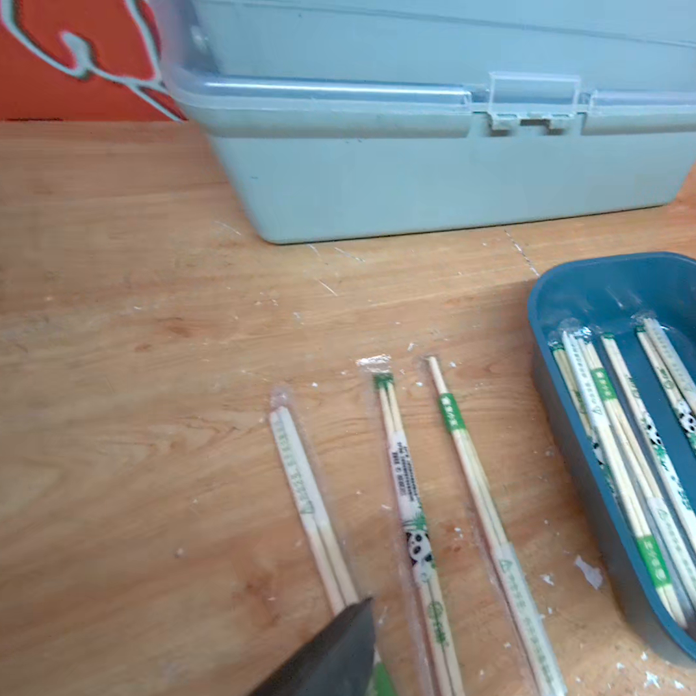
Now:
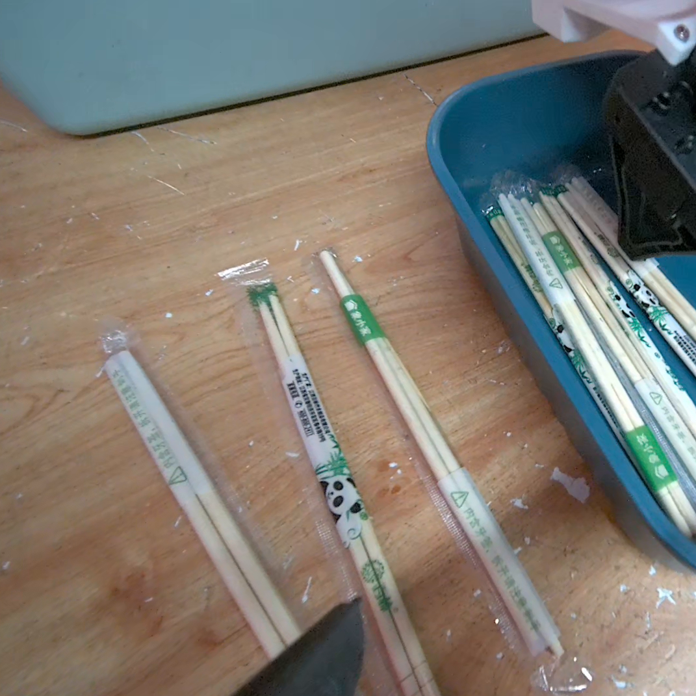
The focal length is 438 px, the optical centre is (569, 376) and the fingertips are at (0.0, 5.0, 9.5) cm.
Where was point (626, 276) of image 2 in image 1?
[652, 411]
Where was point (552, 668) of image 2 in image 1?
out of view
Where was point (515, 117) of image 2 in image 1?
[588, 286]
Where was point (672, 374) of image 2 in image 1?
[683, 495]
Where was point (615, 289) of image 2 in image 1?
[648, 420]
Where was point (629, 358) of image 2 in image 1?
[645, 478]
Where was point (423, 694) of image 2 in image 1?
out of view
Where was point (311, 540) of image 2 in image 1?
[391, 576]
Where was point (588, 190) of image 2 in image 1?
[632, 340]
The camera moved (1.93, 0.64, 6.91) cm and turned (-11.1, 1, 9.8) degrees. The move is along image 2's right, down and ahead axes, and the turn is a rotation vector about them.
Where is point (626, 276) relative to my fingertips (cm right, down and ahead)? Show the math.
Same point in image 1: (652, 411)
Lens distortion: small, but non-square pixels can throw off triangulation
Depth by eye ≈ 24.3 cm
Right of the camera ≈ 3.2 cm
Down from the camera ≈ -5.2 cm
From the fingertips = (right, down, depth) - fingertips = (3.2, -5.2, 24.3) - (0.0, 5.0, 9.5) = (3.2, -10.2, 14.8) cm
Would closing now pinch that exact spot? no
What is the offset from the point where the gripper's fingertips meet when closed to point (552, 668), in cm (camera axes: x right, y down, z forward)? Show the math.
Same point in image 1: out of view, so can't triangulate
Depth by eye ≈ 16.4 cm
Right of the camera ≈ -0.6 cm
Down from the camera ≈ 10.3 cm
From the fingertips = (right, down, depth) - fingertips = (-0.6, 10.3, 16.4) - (0.0, 5.0, 9.5) = (-0.6, 5.3, 6.9) cm
Would closing now pinch that exact spot? no
